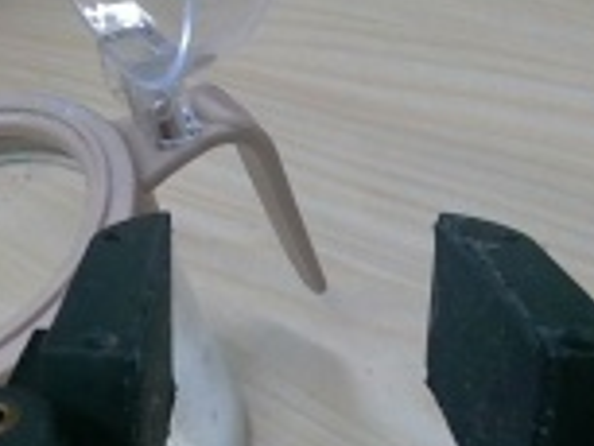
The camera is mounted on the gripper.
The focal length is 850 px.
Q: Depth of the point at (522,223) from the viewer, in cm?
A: 24.9 centimeters.
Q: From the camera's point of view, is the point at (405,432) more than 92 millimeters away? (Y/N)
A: Y.
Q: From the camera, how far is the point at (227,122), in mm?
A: 166 millimeters.
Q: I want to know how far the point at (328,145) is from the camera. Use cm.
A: 28.6 centimeters.
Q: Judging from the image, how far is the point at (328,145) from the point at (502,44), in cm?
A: 7.5 centimeters.
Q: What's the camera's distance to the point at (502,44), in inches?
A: 12.0 inches.
